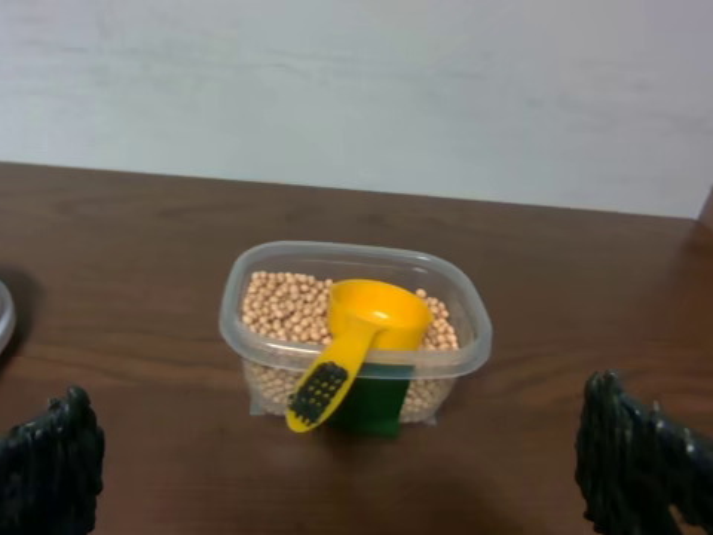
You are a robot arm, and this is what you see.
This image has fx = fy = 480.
the tub @ <281, 355> distance from viewpoint (cm) ... 24.8
the spot at <282, 155> distance from lens (cm) ... 58.3
further back: the spot at <294, 193> or the spot at <483, 330> ... spot at <294, 193>
camera depth of the spot at <254, 26> (cm) ... 50.2
